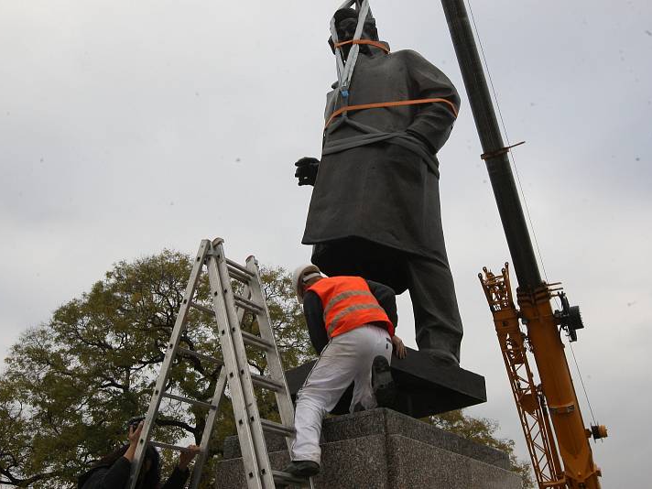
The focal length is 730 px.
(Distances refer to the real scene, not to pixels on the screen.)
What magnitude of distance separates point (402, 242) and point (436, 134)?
98 centimetres

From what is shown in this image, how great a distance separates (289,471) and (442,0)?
8.74 m

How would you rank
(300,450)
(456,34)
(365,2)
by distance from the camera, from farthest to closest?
(456,34) → (365,2) → (300,450)

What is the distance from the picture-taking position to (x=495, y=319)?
14609 mm

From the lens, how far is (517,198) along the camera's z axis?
40.2 ft

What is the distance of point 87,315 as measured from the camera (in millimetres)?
20156

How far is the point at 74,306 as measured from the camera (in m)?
20.3

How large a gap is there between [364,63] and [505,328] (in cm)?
961

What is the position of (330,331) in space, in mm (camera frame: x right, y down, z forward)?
(22, 462, 3869)

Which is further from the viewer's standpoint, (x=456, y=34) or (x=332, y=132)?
(x=456, y=34)

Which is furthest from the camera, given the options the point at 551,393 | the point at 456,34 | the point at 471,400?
the point at 551,393

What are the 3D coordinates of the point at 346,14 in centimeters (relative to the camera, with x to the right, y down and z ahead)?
(18, -200, 635)

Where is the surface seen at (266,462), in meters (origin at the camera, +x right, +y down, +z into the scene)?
(-0.26, 0.95, 3.19)

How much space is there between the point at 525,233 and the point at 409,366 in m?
8.61

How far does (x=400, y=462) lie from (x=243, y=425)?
0.80 m

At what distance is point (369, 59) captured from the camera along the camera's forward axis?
608cm

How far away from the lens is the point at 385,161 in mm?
5316

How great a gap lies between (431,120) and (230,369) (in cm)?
283

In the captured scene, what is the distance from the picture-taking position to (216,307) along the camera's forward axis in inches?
149

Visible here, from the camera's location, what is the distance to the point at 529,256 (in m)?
12.8

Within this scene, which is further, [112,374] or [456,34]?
[112,374]

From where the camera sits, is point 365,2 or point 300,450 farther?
point 365,2

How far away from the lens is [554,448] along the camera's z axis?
536 inches
